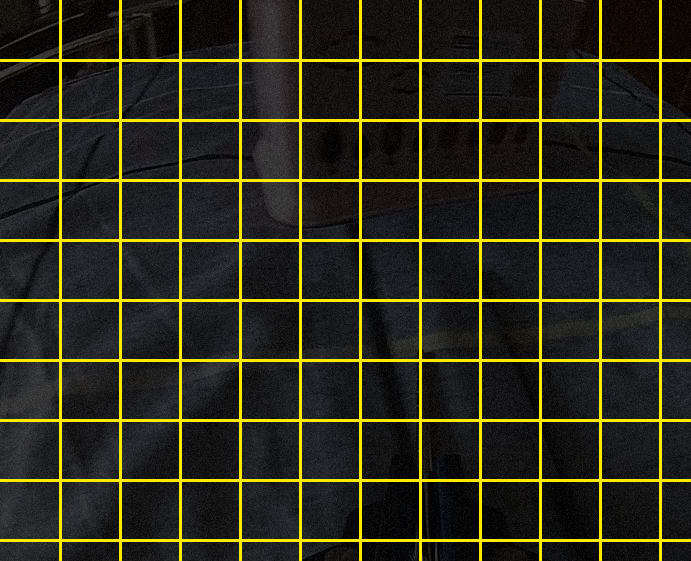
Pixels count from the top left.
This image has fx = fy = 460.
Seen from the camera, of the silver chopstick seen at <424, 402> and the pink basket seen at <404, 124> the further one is the pink basket.
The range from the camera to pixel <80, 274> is 18.9 centimeters.
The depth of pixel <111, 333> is 16.2 centimeters.
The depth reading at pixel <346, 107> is 18.2 centimeters.
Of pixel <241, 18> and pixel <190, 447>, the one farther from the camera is pixel <241, 18>.
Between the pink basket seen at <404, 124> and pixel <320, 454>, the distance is 14.1 centimeters.
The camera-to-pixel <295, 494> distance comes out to 11.7 centimeters.
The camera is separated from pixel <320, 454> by 12.6 centimeters.
